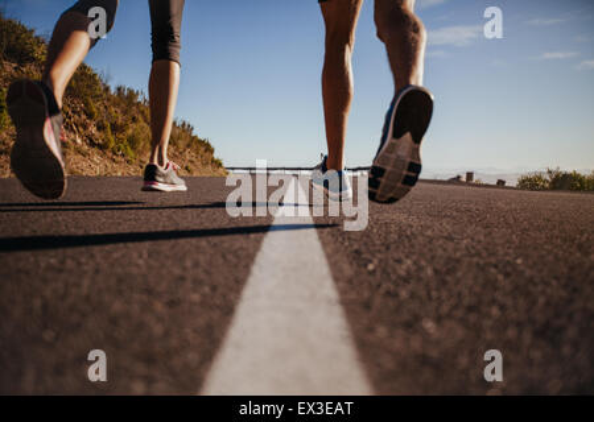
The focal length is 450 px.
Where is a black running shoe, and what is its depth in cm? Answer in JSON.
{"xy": [37, 139], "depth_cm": 96.3}
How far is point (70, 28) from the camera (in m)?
1.112
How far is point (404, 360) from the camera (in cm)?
45.0
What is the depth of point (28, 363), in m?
0.434
